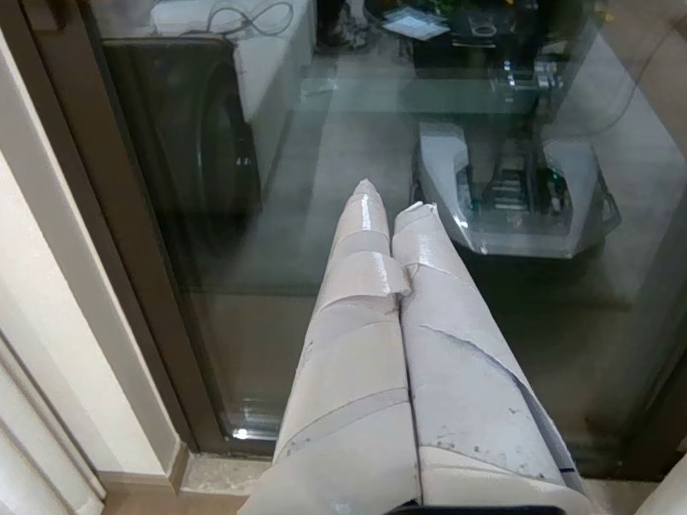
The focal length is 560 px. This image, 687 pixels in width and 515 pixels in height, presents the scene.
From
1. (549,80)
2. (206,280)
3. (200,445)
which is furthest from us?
(200,445)

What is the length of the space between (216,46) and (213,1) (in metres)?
0.045

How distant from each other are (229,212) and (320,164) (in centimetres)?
14.5

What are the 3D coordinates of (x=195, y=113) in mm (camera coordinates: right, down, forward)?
(-166, -160, 623)

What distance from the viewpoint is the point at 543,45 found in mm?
552

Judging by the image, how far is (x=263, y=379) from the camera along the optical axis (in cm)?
102.8

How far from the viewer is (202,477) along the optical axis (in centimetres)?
115.0

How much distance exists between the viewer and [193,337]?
2.933 ft

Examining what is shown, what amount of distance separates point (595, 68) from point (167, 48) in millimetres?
433

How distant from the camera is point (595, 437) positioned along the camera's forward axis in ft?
3.614

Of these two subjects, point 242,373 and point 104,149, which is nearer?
point 104,149

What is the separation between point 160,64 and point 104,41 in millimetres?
56

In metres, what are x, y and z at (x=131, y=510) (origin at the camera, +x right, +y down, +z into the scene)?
(-0.418, 0.500, 1.082)

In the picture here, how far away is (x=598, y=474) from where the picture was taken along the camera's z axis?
110.5 centimetres

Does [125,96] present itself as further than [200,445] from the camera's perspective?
No

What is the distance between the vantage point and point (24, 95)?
55.2 cm

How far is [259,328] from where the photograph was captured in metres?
0.926

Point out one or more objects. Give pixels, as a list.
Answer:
- door glass (273, 312)
